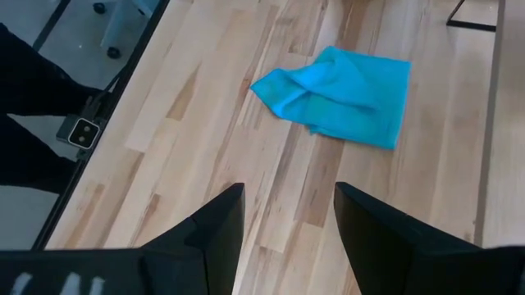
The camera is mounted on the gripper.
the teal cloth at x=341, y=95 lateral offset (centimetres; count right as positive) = 10.2
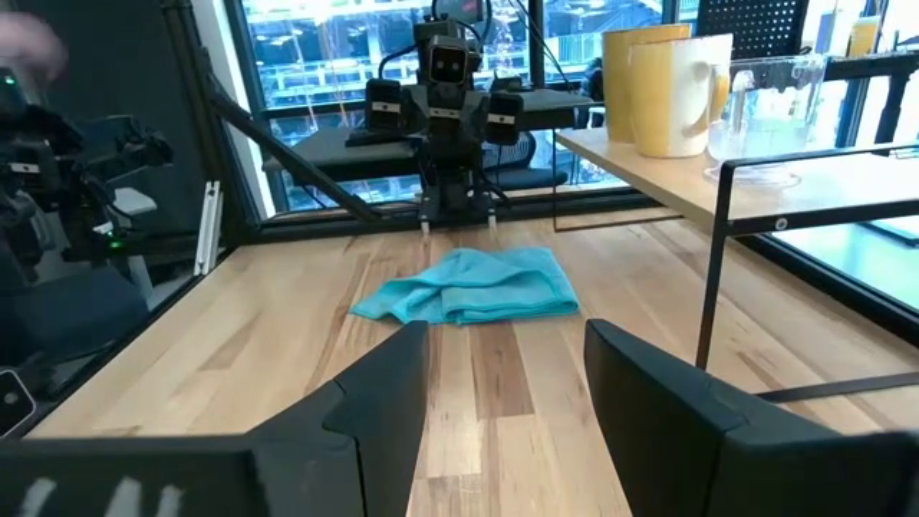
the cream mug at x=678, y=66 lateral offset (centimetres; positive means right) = 16.8
